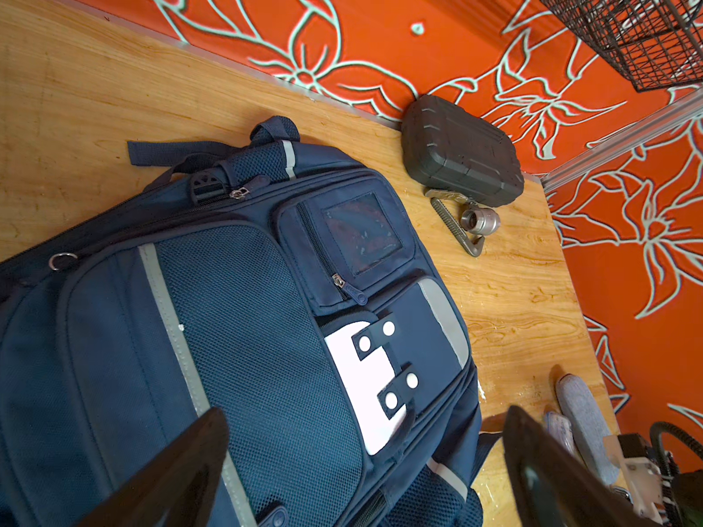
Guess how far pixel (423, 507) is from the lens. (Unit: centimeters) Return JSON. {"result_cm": 28.1}
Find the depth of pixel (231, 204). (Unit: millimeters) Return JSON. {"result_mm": 281}
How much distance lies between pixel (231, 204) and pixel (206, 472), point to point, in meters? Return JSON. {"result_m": 0.230}
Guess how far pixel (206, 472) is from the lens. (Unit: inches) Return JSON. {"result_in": 3.6}
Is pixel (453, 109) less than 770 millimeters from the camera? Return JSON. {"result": true}
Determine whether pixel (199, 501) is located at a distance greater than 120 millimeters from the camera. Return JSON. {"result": false}
